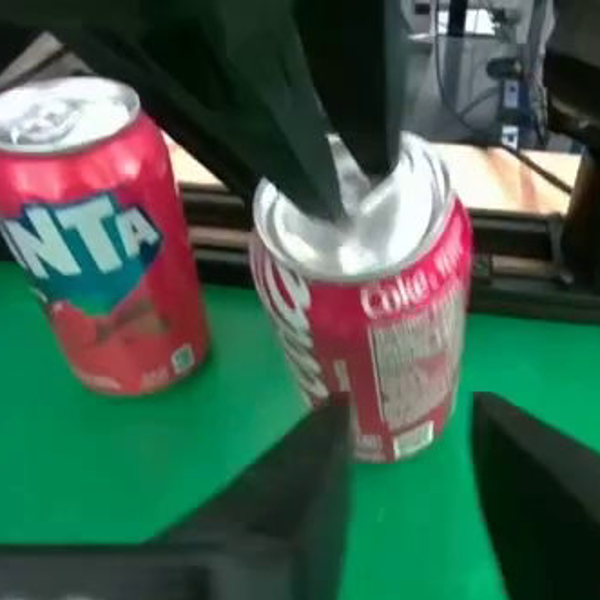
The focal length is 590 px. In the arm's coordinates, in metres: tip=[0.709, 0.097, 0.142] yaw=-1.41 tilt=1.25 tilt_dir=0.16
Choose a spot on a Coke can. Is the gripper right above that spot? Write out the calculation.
Coke can: pixel (390, 327)
Where the gripper would land: below the picture
Gap right in the picture ≈ -0.005 m
Gap up in the picture ≈ 0.046 m
Picture right, in the arm's axes = (cos(yaw), sin(yaw)) = (cos(-1.41), sin(-1.41)) = (0.160, -0.987)
Picture up, in the arm's axes = (-sin(yaw), cos(yaw)) = (0.987, 0.160)
Move = gap right * picture right + gap up * picture up = -0.005 * (0.160, -0.987) + 0.046 * (0.987, 0.160) = (0.045, 0.012) m
Goal = tip + move = (0.709, 0.097) + (0.045, 0.012) = (0.754, 0.109) m
Length of the move = sqrt(0.045^2 + 0.012^2) = 0.047 m
Lined up (within 0.02 m)? 0.047 >= 0.02, so no
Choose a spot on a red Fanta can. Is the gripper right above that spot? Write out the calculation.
Red Fanta can: pixel (102, 254)
Where the gripper would land: below the picture
Gap right in the picture ≈ -0.105 m
Gap up in the picture ≈ 0.102 m
Picture right, in the arm's axes = (cos(yaw), sin(yaw)) = (cos(-1.41), sin(-1.41)) = (0.160, -0.987)
Picture up, in the arm's axes = (-sin(yaw), cos(yaw)) = (0.987, 0.160)
Move = gap right * picture right + gap up * picture up = -0.105 * (0.160, -0.987) + 0.102 * (0.987, 0.160) = (0.084, 0.120) m
Goal = tip + move = (0.709, 0.097) + (0.084, 0.120) = (0.793, 0.217) m
Length of the move = sqrt(0.084^2 + 0.120^2) = 0.146 m
Lined up (within 0.02 m)? 0.146 >= 0.02, so no
